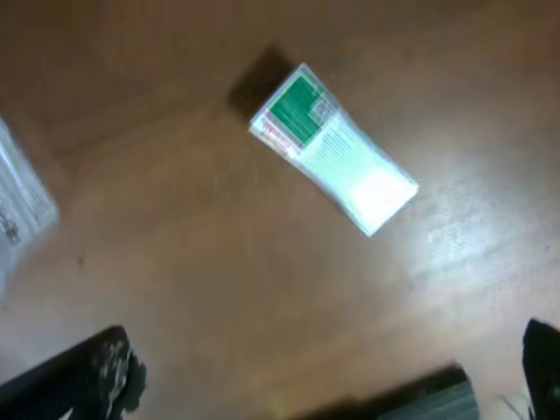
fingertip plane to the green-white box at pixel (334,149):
18 centimetres.
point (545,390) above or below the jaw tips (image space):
Below.
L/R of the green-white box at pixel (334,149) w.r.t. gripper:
Right.
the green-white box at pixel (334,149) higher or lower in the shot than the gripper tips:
Higher.
